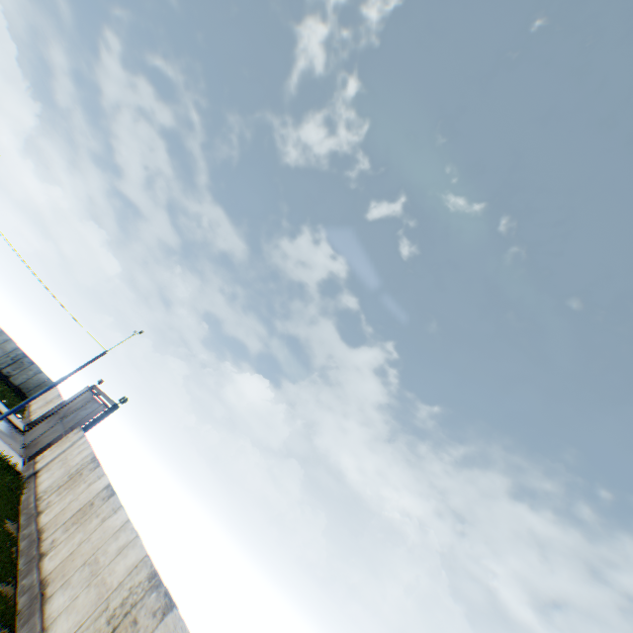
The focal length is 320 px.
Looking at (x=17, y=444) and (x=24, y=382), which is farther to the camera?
(x=24, y=382)

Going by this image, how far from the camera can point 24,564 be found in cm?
1214

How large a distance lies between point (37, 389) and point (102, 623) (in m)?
40.8

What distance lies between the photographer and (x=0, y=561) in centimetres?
1169

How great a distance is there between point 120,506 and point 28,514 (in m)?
6.76

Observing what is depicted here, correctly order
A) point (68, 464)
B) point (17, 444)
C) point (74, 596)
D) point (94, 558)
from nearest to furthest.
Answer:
1. point (74, 596)
2. point (94, 558)
3. point (68, 464)
4. point (17, 444)

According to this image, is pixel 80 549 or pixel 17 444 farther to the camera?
pixel 17 444

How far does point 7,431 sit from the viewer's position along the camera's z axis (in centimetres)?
2447

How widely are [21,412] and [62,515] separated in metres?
26.3

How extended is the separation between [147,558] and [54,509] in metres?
8.41

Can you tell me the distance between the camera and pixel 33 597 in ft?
34.3

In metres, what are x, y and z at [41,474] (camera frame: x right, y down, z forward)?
(-16.14, 9.24, 18.55)

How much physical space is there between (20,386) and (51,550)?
116ft

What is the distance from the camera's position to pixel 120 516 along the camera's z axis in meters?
12.1

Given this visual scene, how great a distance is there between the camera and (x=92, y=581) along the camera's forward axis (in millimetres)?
10023

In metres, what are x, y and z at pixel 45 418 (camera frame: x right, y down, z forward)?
(-24.33, 9.21, 28.47)

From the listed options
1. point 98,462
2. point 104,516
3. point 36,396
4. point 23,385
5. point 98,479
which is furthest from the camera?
point 23,385

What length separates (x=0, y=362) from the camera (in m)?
36.2

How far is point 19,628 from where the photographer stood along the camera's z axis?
9.63m

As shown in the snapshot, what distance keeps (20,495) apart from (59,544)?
7.19 metres

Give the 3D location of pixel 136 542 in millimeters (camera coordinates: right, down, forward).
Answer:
(-6013, 7570, 10602)

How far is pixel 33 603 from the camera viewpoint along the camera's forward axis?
33.6 feet

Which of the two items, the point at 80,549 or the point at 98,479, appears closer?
the point at 80,549
